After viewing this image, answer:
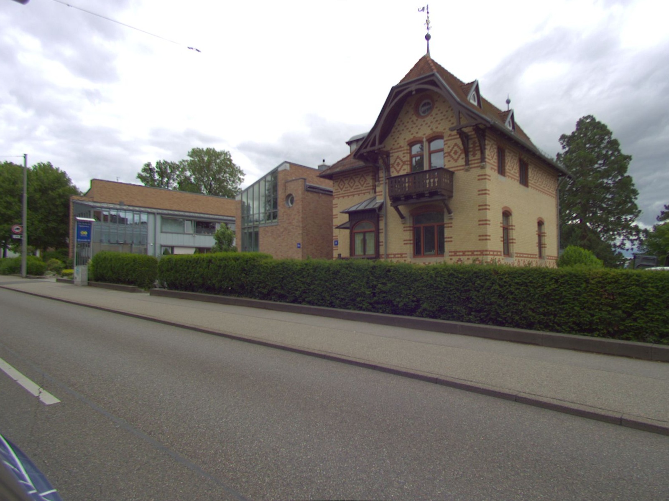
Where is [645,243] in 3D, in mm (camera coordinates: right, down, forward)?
(42289, -902, 55624)

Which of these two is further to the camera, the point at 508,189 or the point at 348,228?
the point at 348,228

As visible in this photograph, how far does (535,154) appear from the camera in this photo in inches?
814

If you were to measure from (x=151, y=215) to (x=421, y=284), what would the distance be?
39.7 metres

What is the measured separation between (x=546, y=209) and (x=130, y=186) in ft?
137

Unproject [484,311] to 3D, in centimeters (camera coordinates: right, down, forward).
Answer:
(319, 126, 879)

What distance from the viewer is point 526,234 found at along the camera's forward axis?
20.7 m

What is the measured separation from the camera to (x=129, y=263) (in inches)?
775

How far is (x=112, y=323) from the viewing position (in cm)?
1026

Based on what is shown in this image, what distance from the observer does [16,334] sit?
8221mm

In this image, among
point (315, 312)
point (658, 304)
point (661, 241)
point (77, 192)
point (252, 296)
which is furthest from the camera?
point (661, 241)

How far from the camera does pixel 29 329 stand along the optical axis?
350 inches

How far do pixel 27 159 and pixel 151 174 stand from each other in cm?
4403

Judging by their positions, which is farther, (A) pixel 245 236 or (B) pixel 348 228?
(A) pixel 245 236

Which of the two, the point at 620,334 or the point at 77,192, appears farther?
the point at 77,192

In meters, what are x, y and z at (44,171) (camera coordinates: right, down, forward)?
(-30.65, -8.11, 44.94)

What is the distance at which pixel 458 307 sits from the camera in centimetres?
882

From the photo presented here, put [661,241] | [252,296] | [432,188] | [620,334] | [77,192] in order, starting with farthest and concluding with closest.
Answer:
[661,241] → [77,192] → [432,188] → [252,296] → [620,334]

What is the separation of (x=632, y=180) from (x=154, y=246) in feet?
182

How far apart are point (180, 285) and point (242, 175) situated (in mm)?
60680

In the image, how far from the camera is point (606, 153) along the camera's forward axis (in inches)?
2036

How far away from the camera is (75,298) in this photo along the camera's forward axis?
1646 centimetres

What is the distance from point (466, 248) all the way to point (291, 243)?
42.6 feet
